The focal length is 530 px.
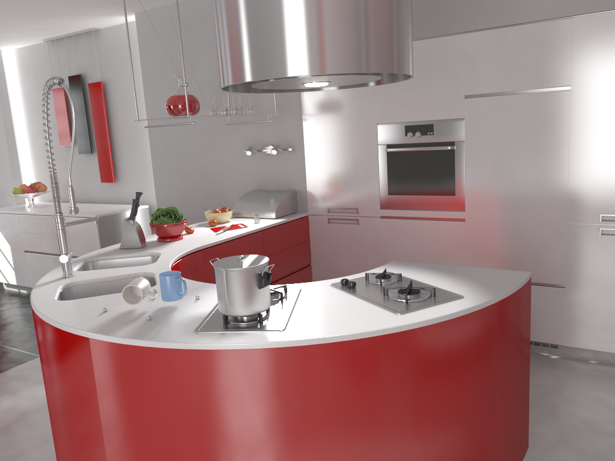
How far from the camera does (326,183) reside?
396cm

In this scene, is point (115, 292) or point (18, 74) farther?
point (18, 74)

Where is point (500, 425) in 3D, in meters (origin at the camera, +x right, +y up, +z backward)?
(0.73, -0.73, -2.00)

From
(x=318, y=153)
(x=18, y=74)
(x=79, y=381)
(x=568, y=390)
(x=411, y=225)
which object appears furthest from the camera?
(x=18, y=74)

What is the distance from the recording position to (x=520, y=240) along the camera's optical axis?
10.9ft

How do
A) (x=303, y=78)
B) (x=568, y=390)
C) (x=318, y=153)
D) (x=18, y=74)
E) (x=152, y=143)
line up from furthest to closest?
(x=18, y=74) > (x=152, y=143) > (x=318, y=153) > (x=568, y=390) > (x=303, y=78)

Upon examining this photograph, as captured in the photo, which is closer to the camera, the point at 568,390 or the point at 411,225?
the point at 568,390

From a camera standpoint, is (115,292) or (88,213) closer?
(115,292)

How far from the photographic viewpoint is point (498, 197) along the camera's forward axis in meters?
3.34

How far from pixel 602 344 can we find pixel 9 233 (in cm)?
538

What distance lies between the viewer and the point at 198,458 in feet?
5.62

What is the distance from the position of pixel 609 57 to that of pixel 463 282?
5.72 feet

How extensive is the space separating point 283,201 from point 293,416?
245 cm

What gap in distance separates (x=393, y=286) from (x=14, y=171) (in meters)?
5.56

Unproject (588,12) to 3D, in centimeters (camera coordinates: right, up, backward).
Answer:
(154, 119, -291)

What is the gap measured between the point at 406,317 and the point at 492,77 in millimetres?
2077

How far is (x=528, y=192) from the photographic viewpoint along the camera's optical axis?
3.24 m

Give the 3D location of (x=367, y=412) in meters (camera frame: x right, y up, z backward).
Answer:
(0.19, -0.58, -1.69)

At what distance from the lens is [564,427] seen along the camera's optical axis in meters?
2.60

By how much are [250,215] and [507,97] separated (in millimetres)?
1943

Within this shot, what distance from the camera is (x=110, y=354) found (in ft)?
5.76

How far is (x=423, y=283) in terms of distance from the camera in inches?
81.9

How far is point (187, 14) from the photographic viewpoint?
14.2 feet
